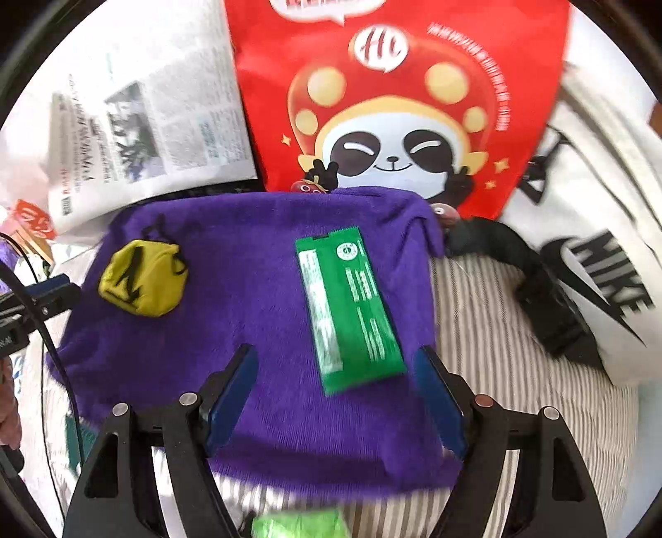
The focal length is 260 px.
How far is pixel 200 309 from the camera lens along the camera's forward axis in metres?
0.187

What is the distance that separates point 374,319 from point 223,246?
5.89 inches

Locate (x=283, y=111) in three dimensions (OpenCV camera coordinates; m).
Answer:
(-0.038, -0.123, 0.152)

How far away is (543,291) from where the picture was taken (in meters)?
0.157

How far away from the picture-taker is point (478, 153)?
15.2 cm

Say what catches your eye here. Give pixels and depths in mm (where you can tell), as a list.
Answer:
- red panda bag (397,104): 135 mm
- white Nike bag (600,257)
- black strap (538,286): 162 mm
- flat green packet (350,311): 179 mm

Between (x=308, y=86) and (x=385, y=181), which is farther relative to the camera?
(x=385, y=181)

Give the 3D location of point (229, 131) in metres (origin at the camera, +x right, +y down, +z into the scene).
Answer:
(-0.086, -0.120, 0.166)

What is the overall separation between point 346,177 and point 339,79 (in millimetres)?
81

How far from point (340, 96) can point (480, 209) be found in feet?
0.500

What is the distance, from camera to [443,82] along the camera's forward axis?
11.5 centimetres

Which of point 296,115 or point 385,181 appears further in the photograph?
point 385,181

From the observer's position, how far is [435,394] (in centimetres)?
8.5

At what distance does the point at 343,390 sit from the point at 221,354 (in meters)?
0.092

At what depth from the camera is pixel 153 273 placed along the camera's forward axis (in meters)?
0.166

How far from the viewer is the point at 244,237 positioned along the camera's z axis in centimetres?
22.0

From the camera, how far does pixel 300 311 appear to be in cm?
18.4
